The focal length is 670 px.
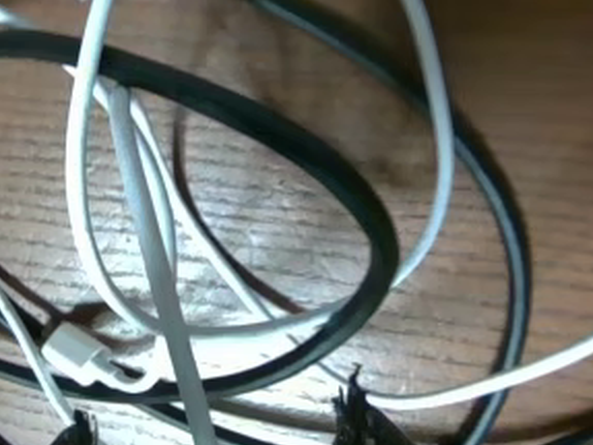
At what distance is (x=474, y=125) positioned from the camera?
142 millimetres

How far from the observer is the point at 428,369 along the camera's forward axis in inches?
6.31

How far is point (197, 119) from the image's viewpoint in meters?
0.145

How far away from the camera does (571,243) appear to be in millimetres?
148

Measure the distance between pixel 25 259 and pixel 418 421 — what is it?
0.338 feet

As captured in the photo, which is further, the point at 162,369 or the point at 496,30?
the point at 162,369

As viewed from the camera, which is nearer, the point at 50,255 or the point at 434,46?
the point at 434,46

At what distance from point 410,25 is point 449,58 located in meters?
0.010

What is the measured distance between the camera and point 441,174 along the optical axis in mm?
142

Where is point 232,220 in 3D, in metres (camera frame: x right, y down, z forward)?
(-0.015, 0.000, 0.152)

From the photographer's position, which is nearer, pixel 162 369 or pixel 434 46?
pixel 434 46

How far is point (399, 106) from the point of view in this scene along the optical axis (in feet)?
0.466

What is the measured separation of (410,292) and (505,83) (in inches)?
1.90

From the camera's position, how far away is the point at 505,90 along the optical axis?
140 millimetres

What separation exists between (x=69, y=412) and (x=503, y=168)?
0.122m

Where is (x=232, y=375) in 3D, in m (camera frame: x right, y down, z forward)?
(-0.016, 0.037, 0.160)

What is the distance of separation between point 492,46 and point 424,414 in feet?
0.277

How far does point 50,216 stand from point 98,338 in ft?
0.110

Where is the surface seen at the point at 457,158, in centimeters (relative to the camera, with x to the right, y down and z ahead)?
(3.3, -1.3, 14.5)

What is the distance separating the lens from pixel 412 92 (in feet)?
0.458

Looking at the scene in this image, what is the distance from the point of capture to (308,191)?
5.85 inches
